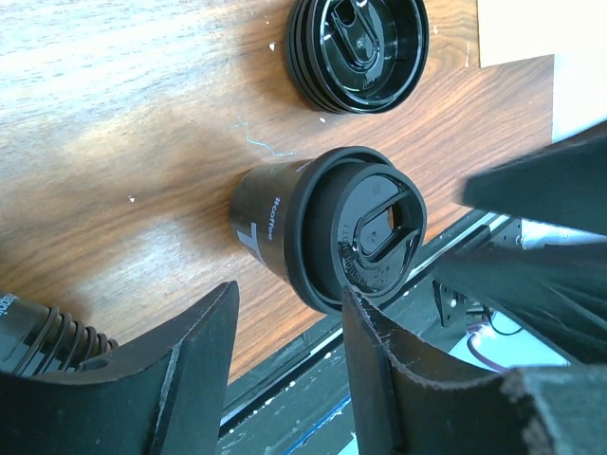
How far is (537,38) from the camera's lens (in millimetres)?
364

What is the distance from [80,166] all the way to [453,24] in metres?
0.362

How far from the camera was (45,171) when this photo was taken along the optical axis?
0.187 meters

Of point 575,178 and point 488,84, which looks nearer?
point 575,178

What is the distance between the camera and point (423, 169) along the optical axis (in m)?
0.379

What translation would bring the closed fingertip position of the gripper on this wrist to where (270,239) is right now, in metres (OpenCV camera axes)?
(-0.012, -0.020, 0.040)

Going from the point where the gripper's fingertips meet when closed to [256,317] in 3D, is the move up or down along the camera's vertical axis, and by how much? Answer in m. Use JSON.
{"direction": "down", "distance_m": 0.042}

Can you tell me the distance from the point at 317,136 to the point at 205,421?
0.751 feet

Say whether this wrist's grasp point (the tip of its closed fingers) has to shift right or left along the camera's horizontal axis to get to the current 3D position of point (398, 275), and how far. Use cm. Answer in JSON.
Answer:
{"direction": "right", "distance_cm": 5.6}

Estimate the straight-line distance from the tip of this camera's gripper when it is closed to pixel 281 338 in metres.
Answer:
0.168

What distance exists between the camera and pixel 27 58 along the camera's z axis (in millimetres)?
175

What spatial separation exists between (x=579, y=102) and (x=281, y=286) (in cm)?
57.4

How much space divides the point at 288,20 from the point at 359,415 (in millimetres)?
235

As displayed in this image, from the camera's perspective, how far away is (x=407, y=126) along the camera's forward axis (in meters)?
0.351

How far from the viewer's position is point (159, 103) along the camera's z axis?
8.43 inches

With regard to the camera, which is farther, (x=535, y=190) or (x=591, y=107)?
(x=591, y=107)

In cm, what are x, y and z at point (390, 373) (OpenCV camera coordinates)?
(1.5, 2.7, 7.0)

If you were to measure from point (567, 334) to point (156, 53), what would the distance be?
9.20 inches

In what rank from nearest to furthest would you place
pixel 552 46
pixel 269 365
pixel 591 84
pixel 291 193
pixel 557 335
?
pixel 557 335 → pixel 291 193 → pixel 269 365 → pixel 552 46 → pixel 591 84

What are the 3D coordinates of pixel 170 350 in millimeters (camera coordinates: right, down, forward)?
(-31, 27, 81)

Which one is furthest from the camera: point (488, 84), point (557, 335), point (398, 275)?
point (488, 84)

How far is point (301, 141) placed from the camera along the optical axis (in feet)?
0.917

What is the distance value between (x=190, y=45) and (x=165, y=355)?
20.0cm

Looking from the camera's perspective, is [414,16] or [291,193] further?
[414,16]

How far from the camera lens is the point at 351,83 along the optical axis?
24.4 centimetres

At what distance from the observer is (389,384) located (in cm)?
6.9

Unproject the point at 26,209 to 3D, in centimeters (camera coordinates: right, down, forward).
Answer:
(-14.3, -1.0, 18.5)
